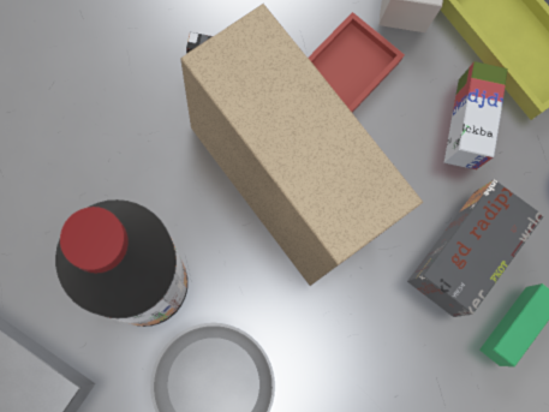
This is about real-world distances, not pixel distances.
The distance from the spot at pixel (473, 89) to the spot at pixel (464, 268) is 142mm.
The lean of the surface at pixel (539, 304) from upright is 90 degrees.
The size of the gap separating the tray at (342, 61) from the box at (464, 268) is 117mm.
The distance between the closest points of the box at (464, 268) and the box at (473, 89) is 19mm.
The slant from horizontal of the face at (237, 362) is 0 degrees.
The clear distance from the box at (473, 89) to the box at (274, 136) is 85mm.
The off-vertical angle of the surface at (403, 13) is 0 degrees.
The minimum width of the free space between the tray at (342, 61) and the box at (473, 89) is 50mm.
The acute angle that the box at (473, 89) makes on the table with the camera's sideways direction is 78 degrees.
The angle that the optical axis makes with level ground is 76 degrees.
